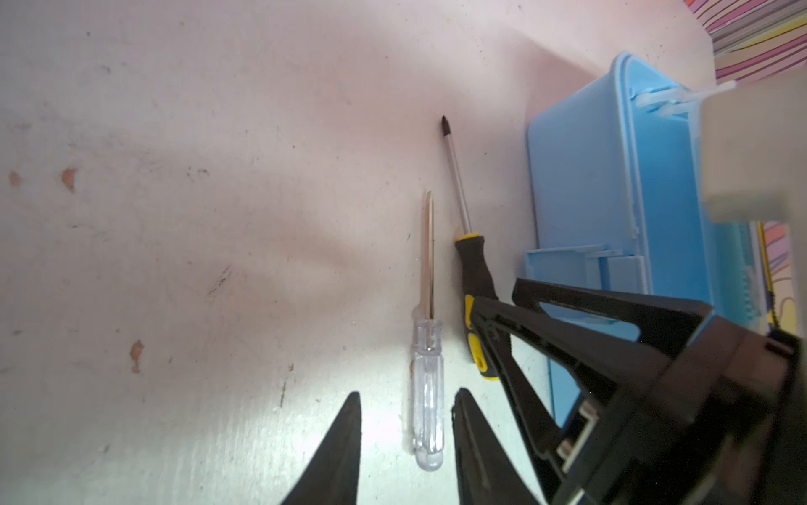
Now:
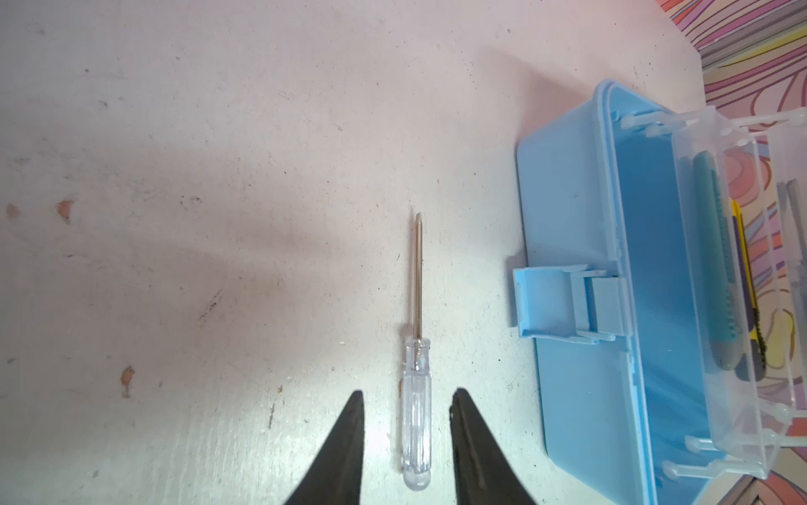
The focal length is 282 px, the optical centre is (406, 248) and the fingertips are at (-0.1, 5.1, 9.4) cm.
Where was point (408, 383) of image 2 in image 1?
[420, 364]
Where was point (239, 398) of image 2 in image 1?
[250, 375]
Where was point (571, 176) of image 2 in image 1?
[586, 153]
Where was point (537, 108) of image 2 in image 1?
[548, 87]
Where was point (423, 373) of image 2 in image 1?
[435, 354]
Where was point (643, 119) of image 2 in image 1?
[659, 96]
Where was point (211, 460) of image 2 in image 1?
[223, 437]
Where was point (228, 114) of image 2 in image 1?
[234, 84]
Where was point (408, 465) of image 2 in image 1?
[421, 446]
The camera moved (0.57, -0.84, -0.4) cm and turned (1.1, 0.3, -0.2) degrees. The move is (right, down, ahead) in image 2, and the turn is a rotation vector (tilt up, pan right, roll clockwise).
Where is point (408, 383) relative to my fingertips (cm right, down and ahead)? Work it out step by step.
Same point in image 1: (420, 364)
Lens distortion: small, but non-square pixels can throw off triangulation
Depth ≈ 16.0 cm
Right of the camera ≈ 0.1 cm
Down from the camera ≈ 7.2 cm
From the fingertips = (right, down, depth) − fingertips = (0.1, 7.2, 16.0) − (-0.1, 5.1, 9.4) = (0.2, 2.1, 6.6) cm
Would the fingertips close on that exact spot? no
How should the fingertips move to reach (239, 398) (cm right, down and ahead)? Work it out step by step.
Same point in image 1: (250, 375)
Lens distortion: small, but non-square pixels can throw off triangulation
Depth ≈ 12.7 cm
Right of the camera ≈ -7.5 cm
Down from the camera ≈ 6.3 cm
From the fingertips = (right, down, depth) − fingertips = (-7.5, 6.3, 12.7) − (-0.1, 5.1, 9.4) = (-7.4, 1.2, 3.3) cm
Would the fingertips close on that exact spot? no
